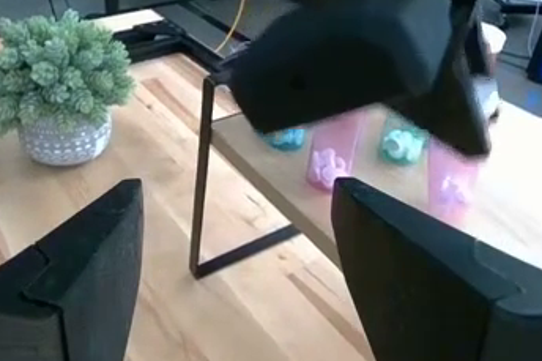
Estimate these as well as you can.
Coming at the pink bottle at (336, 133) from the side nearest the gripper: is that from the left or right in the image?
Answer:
Left
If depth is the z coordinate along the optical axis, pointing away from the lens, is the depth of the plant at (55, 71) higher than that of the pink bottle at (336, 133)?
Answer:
Yes
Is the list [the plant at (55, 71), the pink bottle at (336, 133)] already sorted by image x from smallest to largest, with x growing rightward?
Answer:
Yes
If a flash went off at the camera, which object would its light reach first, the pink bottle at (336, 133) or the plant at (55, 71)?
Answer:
The pink bottle
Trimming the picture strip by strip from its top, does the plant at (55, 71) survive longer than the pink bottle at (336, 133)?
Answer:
No
